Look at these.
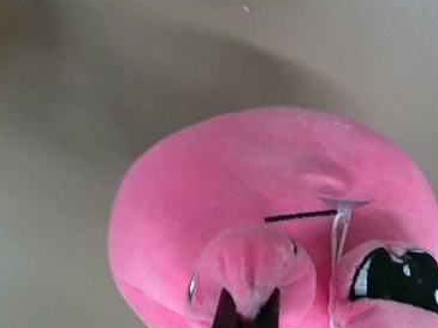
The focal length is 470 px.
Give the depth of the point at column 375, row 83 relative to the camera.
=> Roughly 0.435 metres from the viewpoint.
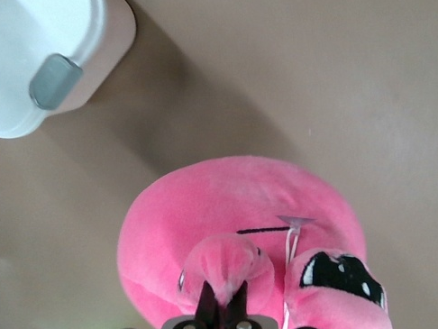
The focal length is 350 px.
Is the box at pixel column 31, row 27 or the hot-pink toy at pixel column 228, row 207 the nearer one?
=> The hot-pink toy is in front.
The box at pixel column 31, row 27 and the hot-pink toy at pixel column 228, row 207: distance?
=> They're about 0.338 metres apart.
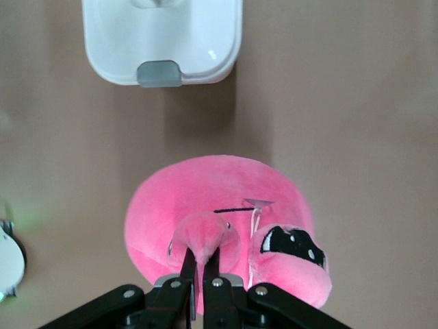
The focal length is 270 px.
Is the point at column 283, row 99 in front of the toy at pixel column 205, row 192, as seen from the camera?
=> No
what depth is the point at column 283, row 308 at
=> I'd say 0.098 metres.
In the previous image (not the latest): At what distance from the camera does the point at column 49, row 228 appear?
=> Looks like 0.644 metres.
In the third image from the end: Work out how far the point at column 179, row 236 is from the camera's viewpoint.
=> Its depth is about 0.194 metres.
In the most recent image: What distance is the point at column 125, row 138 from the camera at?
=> About 0.566 metres from the camera.
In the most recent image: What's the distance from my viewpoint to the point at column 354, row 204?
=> 0.516 metres.
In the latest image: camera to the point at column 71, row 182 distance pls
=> 0.591 metres or so.
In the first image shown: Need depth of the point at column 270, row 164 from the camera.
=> It's about 0.199 metres away.
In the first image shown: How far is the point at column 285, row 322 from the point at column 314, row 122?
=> Estimated: 0.096 metres.
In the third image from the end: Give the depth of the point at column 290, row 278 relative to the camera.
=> Somewhere near 0.152 metres.
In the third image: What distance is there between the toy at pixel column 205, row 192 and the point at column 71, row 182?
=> My estimate is 0.517 metres.
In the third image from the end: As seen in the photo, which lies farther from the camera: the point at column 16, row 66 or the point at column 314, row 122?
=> The point at column 16, row 66 is further.
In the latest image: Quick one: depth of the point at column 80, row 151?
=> 0.580 metres or so.
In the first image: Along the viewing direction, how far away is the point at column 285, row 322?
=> About 0.150 metres.
